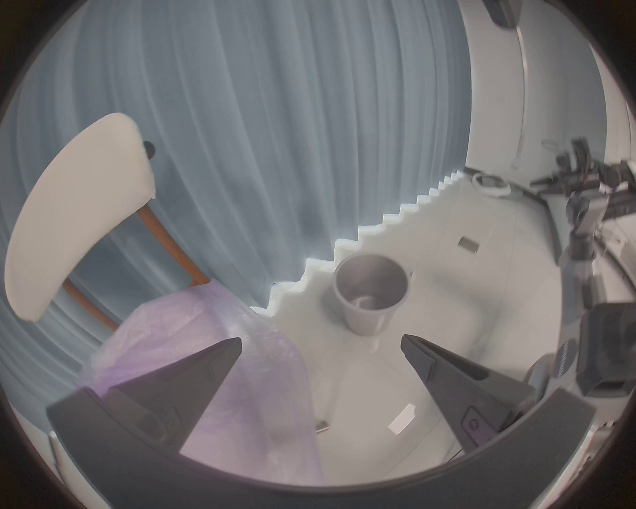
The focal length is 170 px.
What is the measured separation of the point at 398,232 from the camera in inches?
37.45

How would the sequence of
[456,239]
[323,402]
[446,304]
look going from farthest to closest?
[456,239] > [446,304] > [323,402]

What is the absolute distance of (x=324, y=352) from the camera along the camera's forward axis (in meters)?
0.563

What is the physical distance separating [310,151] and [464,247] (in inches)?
35.98

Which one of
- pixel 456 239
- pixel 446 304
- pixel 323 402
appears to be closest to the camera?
pixel 323 402

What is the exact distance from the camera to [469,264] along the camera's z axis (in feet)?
2.212

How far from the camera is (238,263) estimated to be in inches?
21.80

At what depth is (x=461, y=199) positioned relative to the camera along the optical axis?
109.2 cm

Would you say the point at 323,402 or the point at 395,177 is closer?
the point at 323,402

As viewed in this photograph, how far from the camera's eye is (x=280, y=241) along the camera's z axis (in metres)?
0.606

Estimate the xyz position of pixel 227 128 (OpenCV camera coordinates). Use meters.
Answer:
(-0.242, -0.340, 0.361)

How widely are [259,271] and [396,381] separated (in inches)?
24.99

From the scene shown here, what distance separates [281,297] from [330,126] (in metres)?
0.750

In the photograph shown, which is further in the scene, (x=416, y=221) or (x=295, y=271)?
(x=416, y=221)

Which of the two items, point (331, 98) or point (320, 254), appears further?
point (320, 254)

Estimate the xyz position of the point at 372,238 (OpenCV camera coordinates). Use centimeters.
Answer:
(31.5, -10.2, 96.0)

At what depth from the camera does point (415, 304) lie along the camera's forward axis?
616 mm

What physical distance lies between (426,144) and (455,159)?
0.740 metres

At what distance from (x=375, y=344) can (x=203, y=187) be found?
28.83 inches

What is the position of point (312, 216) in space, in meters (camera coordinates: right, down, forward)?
(-0.021, -0.160, 0.687)

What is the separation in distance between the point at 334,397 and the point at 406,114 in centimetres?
122.3

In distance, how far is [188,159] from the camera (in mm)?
341

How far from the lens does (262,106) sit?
0.398 metres
